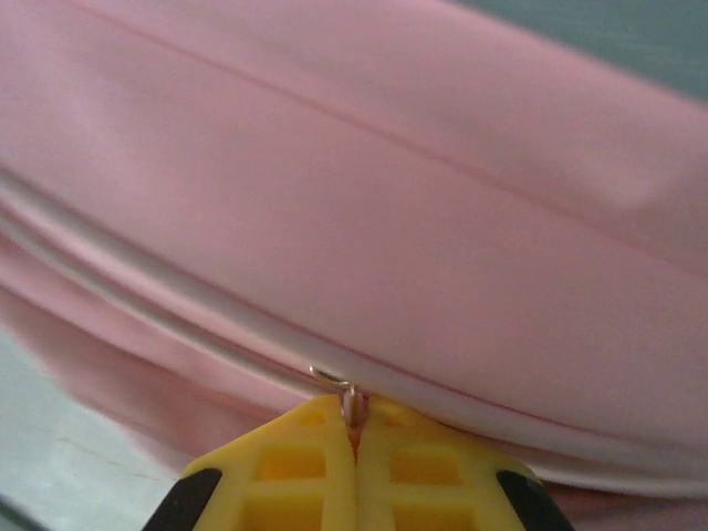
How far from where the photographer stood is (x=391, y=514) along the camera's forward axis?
0.055m

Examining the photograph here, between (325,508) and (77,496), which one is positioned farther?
(77,496)

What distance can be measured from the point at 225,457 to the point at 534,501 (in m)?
0.045

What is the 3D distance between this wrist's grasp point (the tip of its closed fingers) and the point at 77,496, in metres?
0.228

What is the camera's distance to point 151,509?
0.223 m

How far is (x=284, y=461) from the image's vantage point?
0.071m

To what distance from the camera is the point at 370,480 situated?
61 millimetres

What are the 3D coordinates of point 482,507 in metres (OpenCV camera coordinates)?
(0.017, 0.032, 0.056)

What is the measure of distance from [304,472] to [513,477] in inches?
1.28

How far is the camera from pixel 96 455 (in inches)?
8.87

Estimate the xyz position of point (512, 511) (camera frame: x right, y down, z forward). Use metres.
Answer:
(0.020, 0.031, 0.054)

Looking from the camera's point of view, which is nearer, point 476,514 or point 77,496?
point 476,514

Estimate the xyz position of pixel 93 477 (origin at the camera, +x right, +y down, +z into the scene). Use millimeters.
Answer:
(-138, 114, 230)

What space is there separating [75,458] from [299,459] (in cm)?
22.3

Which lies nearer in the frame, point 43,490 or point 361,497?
point 361,497

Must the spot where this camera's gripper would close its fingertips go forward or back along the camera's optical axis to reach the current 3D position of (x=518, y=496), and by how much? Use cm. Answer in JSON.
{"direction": "back", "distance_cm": 3.7}

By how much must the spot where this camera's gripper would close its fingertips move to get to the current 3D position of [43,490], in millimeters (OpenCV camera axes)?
(-175, 94, 149)

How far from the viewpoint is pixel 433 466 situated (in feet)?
0.230

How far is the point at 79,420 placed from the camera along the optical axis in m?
0.223

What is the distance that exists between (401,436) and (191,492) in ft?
0.112

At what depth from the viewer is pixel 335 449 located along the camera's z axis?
0.069m

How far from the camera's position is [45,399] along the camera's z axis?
22.7cm
